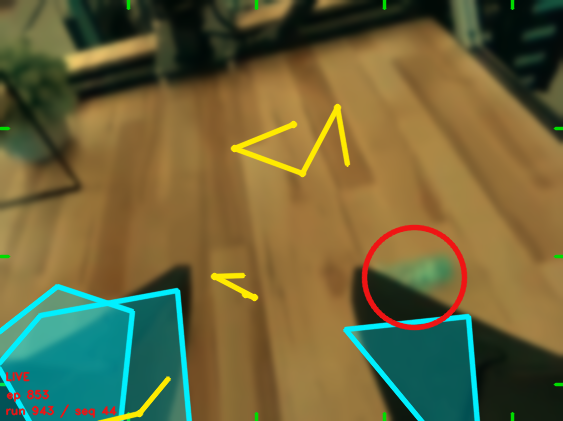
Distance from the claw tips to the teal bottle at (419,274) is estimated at 9.3 inches.
